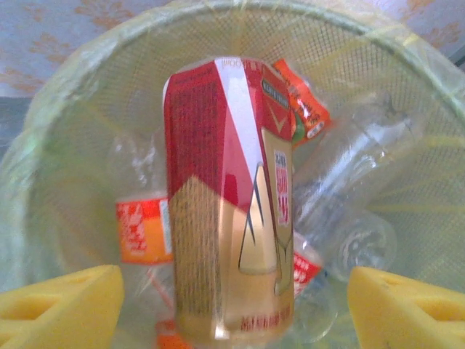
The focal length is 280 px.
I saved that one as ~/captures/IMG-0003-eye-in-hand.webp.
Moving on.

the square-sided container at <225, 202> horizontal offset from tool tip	left 0.005 metres
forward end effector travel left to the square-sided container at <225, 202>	0.043 metres
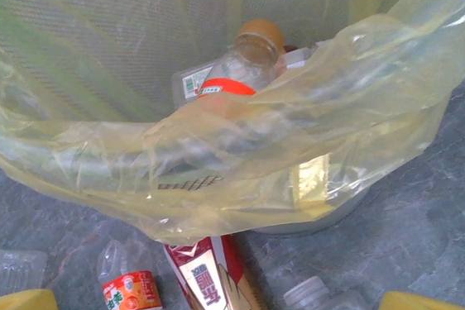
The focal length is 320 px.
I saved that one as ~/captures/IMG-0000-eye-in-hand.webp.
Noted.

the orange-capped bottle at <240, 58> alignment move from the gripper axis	right 0.020 metres and up 0.048 metres
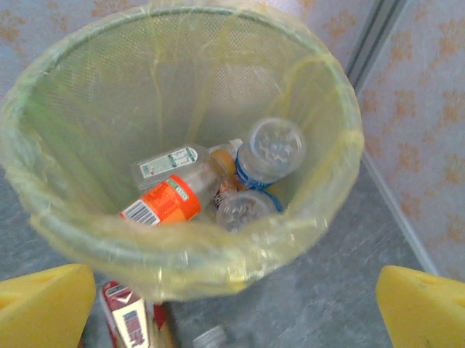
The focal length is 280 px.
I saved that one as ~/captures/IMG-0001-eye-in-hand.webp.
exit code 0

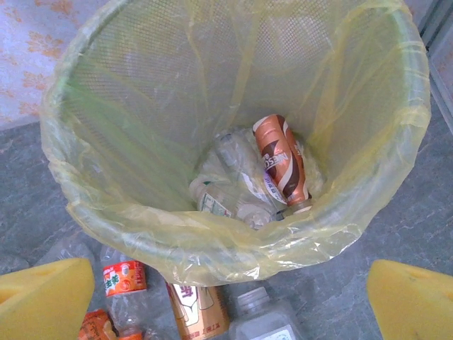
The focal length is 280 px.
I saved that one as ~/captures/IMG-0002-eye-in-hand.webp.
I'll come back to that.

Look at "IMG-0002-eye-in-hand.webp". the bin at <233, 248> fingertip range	0.051 metres
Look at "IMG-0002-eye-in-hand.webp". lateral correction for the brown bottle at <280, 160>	right 0.073 metres
